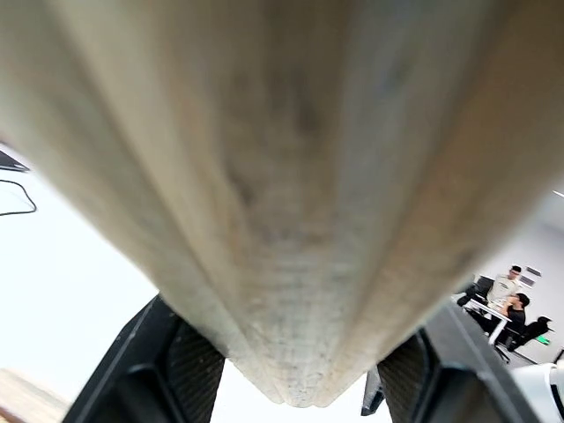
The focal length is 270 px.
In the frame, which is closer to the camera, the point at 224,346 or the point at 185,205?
the point at 185,205

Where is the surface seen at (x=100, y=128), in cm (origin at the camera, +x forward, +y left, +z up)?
(3.4, 2.4, 1.3)

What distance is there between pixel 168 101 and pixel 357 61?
0.92 inches

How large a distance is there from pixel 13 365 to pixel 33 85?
1.205ft

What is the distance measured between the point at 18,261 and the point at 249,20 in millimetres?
545

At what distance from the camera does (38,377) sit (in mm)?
262

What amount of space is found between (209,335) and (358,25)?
0.219ft

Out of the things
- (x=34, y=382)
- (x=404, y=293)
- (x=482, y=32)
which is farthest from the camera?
(x=34, y=382)

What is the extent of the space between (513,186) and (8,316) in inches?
18.16

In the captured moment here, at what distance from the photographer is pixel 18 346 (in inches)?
11.01

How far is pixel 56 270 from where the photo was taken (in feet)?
1.37

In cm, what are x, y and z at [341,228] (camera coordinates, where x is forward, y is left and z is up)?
(4.1, -0.8, 0.0)

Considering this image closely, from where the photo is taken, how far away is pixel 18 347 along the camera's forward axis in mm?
280

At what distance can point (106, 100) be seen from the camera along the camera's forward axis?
0.03 m

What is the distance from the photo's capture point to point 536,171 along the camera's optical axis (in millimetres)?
33

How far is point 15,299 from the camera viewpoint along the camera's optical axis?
13.07 inches

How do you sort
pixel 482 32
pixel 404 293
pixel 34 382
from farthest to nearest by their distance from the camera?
pixel 34 382, pixel 404 293, pixel 482 32

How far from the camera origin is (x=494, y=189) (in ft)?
0.11

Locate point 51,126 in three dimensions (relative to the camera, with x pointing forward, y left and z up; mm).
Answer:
(34, 31, 13)

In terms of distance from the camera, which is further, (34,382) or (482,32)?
(34,382)

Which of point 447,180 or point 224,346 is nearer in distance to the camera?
point 447,180

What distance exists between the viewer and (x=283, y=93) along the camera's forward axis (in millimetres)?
32
